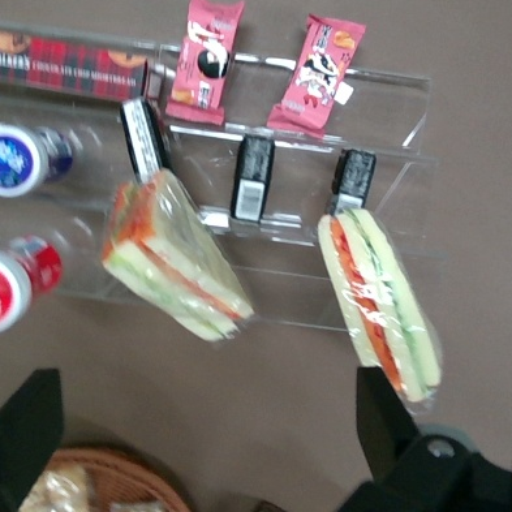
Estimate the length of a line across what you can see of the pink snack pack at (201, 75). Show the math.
True size: about 11.3 cm
Edge pixels: (193, 119), (214, 4)
Size in pixels = sqrt((214 - 193)^2 + (119 - 4)^2) = 117 px
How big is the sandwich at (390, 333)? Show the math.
True size: about 14.6 cm
Edge pixels: (340, 214), (419, 400)
Size in pixels = sqrt((419 - 340)^2 + (400 - 214)^2) = 202 px
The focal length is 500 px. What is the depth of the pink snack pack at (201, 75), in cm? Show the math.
Depth = focal length * true size / size in pixels = 500 * 11.3 / 117 = 48.3 cm
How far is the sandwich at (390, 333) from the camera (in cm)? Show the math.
Depth = focal length * true size / size in pixels = 500 * 14.6 / 202 = 36.1 cm
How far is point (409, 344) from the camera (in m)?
0.339
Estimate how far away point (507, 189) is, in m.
0.564
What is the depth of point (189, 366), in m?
0.595
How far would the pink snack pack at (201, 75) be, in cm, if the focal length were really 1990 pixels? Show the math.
Depth = focal length * true size / size in pixels = 1990 * 11.3 / 117 = 192.2 cm
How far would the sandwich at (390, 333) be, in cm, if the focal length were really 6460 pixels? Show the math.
Depth = focal length * true size / size in pixels = 6460 * 14.6 / 202 = 466.9 cm
